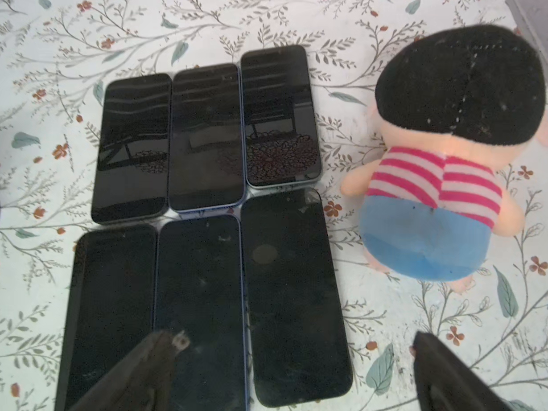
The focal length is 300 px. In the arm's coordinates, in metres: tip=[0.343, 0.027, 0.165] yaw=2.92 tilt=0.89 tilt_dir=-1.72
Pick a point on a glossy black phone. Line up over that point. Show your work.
Glossy black phone: at (199, 271)
Going straight down, the gripper lands at: (307, 333)
Error right in the picture ≈ -0.088 m
Error up in the picture ≈ 0.043 m
Picture right, in the arm's axes = (cos(yaw), sin(yaw)) = (cos(2.92), sin(2.92)) = (-0.976, 0.220)
Picture up, in the arm's axes = (-sin(yaw), cos(yaw)) = (-0.220, -0.976)
Move = error right × picture right + error up × picture up = -0.088 × (-0.976, 0.220) + 0.043 × (-0.220, -0.976) = (0.076, -0.061) m
Target = tip + move = (0.343, 0.027) + (0.076, -0.061) = (0.419, -0.034) m
Length of the move = √(0.076² + (-0.061)²) = 0.097 m
Lined up to begin with (within 0.02 m)? 0.097 ≥ 0.02, so no
